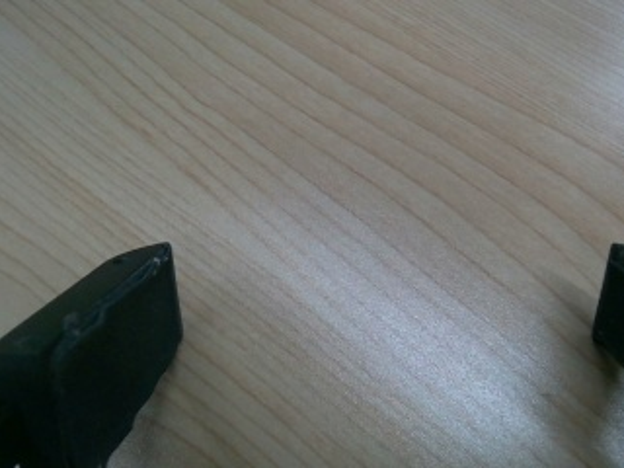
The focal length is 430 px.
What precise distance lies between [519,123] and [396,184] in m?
0.043

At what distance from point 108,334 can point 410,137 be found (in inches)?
3.58

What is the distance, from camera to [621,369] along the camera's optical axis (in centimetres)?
8.8

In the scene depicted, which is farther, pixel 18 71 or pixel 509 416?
pixel 18 71

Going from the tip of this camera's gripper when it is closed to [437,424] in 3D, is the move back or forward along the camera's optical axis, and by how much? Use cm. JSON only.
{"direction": "back", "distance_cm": 2.4}

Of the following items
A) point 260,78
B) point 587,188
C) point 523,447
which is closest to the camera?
point 523,447

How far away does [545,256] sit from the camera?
3.98 inches

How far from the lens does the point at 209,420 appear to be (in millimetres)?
92

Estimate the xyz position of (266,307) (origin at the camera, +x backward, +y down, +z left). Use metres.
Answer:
(-0.102, 0.017, 0.011)

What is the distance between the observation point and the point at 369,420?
89 mm

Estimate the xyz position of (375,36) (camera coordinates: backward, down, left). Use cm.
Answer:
(-14.0, -6.6, -2.1)

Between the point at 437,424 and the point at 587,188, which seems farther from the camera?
the point at 587,188

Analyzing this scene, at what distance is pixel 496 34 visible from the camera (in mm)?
137

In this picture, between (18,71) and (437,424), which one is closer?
(437,424)

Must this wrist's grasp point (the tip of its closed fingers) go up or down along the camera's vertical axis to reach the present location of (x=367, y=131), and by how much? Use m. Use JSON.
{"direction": "up", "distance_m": 0.036}

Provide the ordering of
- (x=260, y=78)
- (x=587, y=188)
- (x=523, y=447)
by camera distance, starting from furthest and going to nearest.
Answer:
1. (x=260, y=78)
2. (x=587, y=188)
3. (x=523, y=447)

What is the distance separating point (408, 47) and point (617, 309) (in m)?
0.101

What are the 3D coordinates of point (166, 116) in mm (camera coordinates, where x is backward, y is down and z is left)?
(-131, -35, 43)

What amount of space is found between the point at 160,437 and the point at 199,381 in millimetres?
13

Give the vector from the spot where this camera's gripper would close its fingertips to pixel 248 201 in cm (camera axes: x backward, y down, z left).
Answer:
(-0.4, -1.5, 3.5)

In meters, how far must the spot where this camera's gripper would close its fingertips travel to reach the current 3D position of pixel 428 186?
0.023

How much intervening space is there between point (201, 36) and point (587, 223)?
13.2 cm

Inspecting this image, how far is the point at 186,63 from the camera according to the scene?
0.461 ft

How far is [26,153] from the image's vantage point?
129 millimetres

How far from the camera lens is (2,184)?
12.4cm

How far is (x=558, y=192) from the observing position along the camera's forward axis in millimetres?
109
